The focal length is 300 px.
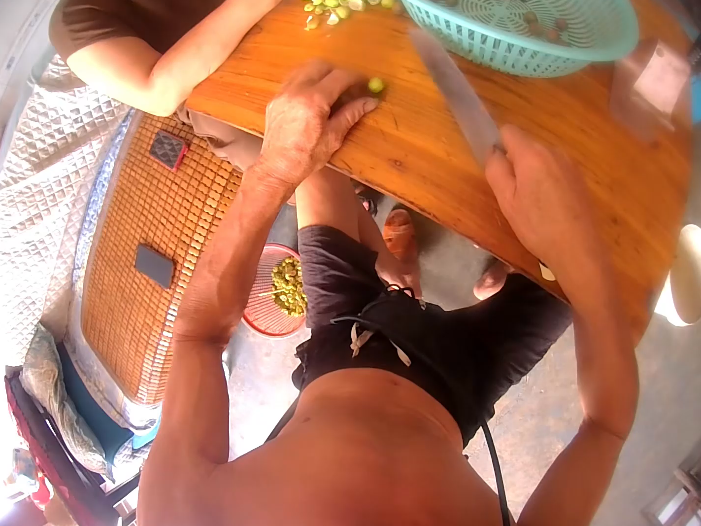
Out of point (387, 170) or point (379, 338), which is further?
point (379, 338)

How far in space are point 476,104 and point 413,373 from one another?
0.364 m

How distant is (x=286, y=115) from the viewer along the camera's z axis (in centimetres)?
24.7

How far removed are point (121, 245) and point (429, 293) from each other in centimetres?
96.2

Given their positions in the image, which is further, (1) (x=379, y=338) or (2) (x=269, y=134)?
(1) (x=379, y=338)

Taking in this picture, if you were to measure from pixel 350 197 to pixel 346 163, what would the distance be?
28.7 centimetres

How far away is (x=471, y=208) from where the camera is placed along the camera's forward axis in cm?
26.7

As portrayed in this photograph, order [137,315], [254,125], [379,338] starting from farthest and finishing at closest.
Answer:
[137,315] > [379,338] > [254,125]

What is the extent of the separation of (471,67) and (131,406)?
123.1 cm

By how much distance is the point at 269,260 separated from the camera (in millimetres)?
968

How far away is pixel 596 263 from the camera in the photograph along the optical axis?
0.166m

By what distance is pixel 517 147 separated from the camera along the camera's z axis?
0.191 m

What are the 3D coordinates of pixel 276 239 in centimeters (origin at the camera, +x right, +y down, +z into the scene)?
(-26.2, -8.6, 105.5)

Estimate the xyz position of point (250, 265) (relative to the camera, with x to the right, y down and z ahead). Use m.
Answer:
(-0.108, 0.003, 0.316)

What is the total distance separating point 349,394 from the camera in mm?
385

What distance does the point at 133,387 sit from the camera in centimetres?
73.3

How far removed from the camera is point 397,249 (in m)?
0.892

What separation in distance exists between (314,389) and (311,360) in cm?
10.0

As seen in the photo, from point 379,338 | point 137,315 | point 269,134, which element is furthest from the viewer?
point 137,315

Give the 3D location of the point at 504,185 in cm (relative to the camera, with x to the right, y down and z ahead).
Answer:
(11.7, -6.0, 20.5)

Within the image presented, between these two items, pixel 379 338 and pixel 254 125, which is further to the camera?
pixel 379 338

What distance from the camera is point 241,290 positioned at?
0.321 metres

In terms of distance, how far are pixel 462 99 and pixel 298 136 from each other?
5.99 inches
